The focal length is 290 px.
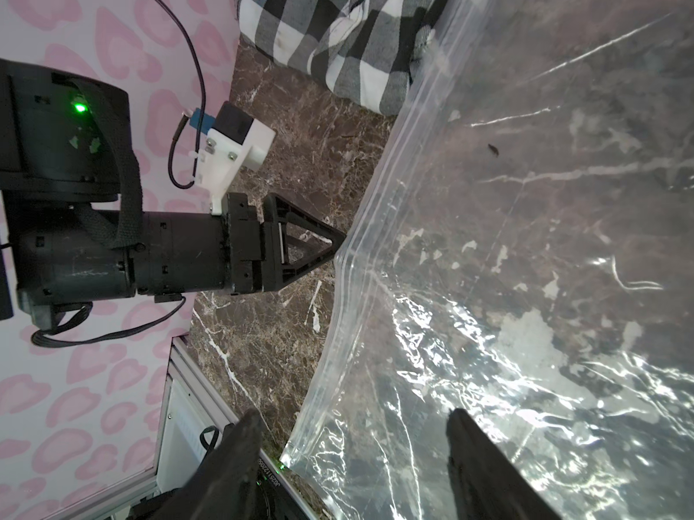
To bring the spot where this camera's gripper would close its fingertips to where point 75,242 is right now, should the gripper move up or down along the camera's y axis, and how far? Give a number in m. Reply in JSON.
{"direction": "up", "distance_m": 0.060}

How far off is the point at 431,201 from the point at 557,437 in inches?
7.21

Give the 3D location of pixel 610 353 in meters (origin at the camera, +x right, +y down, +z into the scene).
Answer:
(0.165, 0.054, 0.178)

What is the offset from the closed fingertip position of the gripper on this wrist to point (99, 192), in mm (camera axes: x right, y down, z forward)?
(-133, -84, 62)

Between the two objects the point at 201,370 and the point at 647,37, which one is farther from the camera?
the point at 201,370

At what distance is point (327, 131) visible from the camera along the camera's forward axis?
0.33m

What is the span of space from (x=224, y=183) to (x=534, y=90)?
22.5cm

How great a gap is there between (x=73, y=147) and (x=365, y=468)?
1.066ft

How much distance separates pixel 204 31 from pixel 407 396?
0.55m

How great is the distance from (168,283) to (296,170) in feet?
0.71

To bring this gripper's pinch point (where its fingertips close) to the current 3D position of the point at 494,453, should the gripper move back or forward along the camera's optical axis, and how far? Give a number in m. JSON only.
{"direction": "back", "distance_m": 0.022}

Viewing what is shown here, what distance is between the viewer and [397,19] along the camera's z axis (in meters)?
0.24

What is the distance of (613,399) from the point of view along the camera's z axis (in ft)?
0.58

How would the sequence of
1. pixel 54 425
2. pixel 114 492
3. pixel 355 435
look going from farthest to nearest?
pixel 114 492 > pixel 54 425 > pixel 355 435

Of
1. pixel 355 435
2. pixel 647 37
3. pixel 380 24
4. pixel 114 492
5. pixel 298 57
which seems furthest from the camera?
pixel 114 492

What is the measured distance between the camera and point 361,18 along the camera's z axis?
0.28 metres

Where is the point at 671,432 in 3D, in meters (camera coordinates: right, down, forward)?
(0.185, 0.091, 0.162)

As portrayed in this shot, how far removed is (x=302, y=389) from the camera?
1.141ft

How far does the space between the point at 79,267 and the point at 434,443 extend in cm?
27.6

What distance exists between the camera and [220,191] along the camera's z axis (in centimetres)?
19.8

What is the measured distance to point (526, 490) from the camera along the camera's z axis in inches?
2.47

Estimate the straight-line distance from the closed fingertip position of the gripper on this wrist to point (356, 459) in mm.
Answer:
246

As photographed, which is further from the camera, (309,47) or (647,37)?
(309,47)

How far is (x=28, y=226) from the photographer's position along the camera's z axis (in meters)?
0.15

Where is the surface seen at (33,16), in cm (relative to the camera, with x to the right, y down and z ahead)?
(-34.7, -25.2, 33.0)

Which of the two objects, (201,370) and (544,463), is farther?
(201,370)

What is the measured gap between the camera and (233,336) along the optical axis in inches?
17.35
